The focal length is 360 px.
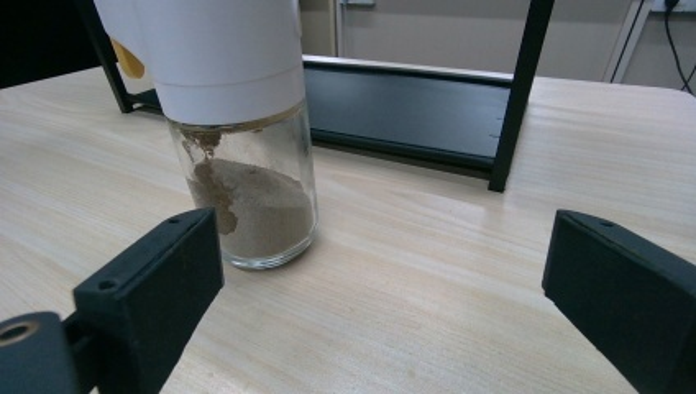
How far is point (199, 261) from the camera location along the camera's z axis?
8.4 cm

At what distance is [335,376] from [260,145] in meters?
0.127

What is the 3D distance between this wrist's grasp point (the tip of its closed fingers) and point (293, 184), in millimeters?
114

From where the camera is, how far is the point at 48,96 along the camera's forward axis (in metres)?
0.583

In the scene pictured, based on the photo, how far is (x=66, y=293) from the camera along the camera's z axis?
0.233 meters

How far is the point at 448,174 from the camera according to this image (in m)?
0.350

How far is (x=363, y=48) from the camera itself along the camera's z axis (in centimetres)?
149.7

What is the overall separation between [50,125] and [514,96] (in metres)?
0.565

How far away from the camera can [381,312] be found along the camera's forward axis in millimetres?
217

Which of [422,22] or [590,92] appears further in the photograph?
[422,22]

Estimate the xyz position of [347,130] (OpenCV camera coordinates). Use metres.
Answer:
(0.000, -0.076, 0.409)

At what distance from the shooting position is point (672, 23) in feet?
3.258

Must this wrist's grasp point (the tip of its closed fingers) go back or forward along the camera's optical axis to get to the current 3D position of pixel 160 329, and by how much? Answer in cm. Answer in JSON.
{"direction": "back", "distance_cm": 4.4}

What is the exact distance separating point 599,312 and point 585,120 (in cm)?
47.6

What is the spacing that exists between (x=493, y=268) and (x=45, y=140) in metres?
0.523

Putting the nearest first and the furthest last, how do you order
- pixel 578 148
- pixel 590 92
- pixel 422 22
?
pixel 578 148
pixel 590 92
pixel 422 22

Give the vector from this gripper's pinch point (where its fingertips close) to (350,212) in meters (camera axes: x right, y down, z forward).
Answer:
(-0.006, 0.007, 0.189)

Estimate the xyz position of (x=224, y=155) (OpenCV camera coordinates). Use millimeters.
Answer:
(-65, -22, 188)

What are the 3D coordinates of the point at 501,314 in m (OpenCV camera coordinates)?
(0.093, 0.071, 0.214)

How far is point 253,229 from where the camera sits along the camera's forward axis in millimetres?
218

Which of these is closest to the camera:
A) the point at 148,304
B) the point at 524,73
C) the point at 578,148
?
the point at 148,304

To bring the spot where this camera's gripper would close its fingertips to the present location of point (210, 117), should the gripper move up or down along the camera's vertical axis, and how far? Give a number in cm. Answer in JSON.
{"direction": "up", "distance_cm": 4.6}

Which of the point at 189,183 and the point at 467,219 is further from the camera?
the point at 467,219

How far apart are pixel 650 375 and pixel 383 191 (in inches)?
10.42

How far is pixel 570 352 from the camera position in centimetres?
19.3

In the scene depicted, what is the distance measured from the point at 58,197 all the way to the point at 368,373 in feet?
1.074

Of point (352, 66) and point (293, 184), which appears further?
point (352, 66)
